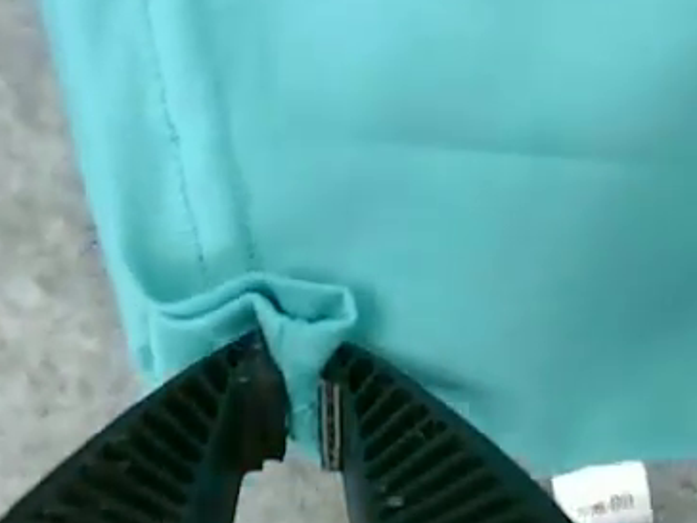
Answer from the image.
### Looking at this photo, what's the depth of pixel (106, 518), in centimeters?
9.1 centimeters

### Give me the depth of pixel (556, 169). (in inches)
4.9 inches

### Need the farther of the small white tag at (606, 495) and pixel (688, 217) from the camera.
The small white tag at (606, 495)

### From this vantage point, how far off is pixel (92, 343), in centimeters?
13.9 centimeters

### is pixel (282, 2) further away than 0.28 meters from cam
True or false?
False

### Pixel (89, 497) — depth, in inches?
3.7 inches

